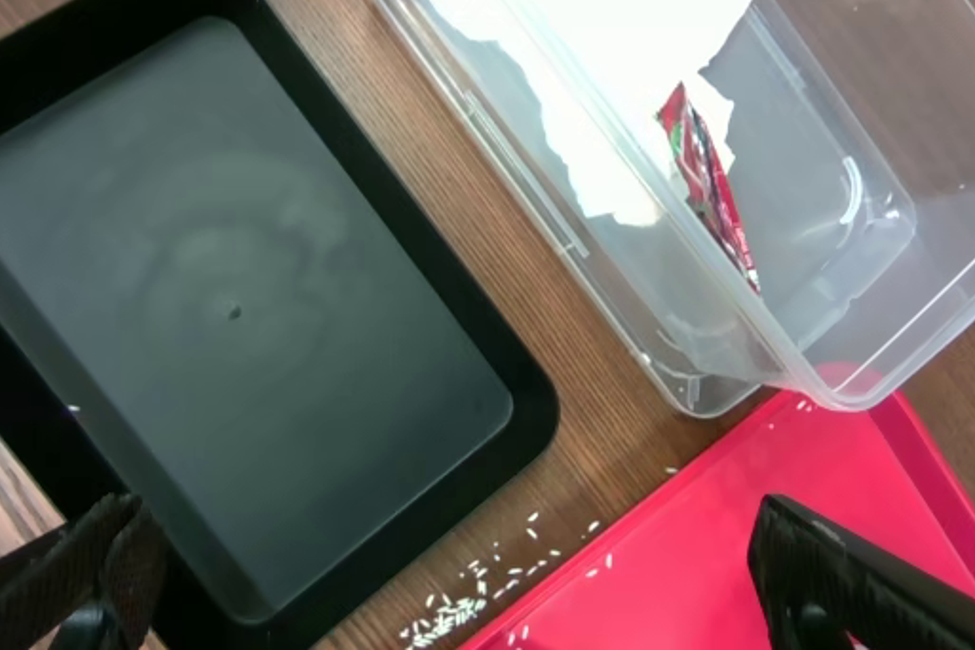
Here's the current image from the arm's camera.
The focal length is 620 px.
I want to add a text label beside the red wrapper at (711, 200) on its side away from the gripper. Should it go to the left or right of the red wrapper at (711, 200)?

right

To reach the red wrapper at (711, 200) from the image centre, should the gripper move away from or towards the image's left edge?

away from

